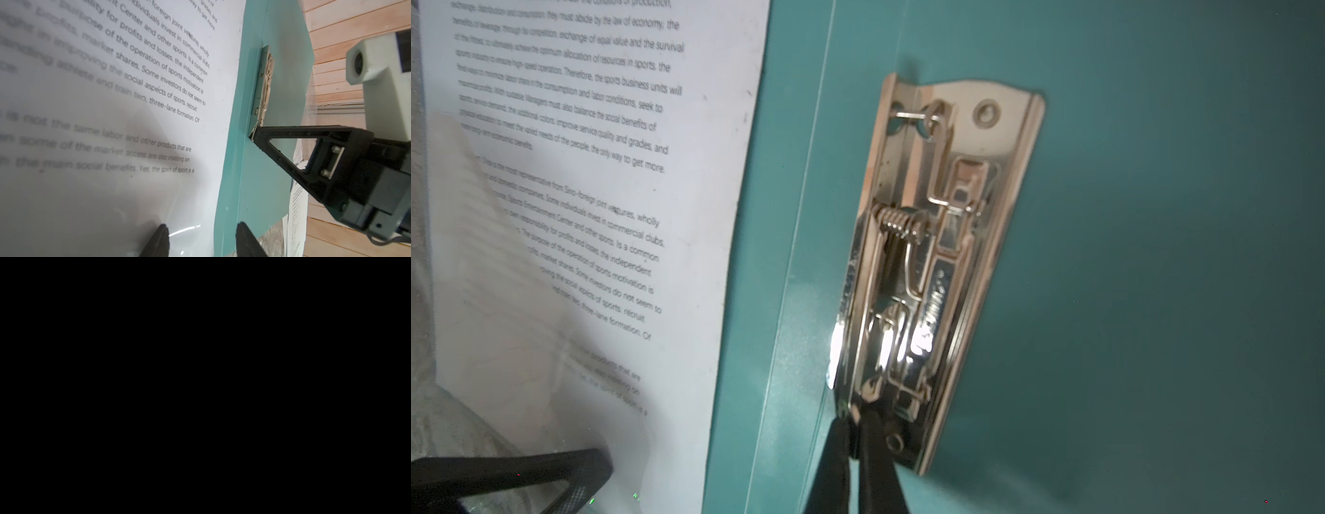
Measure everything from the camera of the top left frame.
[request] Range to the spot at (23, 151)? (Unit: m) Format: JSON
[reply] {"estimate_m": 0.051}
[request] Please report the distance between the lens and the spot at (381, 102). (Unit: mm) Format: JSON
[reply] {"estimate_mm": 141}
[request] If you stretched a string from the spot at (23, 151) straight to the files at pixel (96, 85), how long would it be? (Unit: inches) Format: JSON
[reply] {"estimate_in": 1.2}
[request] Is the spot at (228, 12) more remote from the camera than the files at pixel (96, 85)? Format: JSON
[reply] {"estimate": true}
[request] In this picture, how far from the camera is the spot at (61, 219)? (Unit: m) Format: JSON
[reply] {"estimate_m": 0.058}
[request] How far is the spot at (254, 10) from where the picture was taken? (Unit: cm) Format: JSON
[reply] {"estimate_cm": 17.4}
